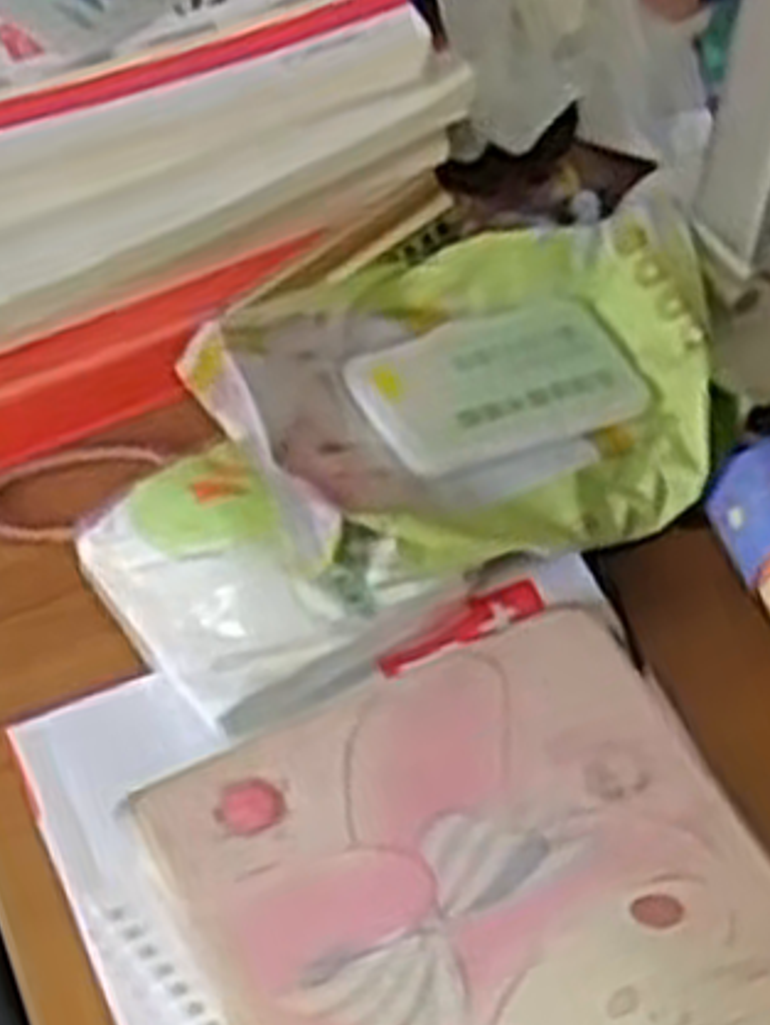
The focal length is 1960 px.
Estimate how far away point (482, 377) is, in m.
0.674
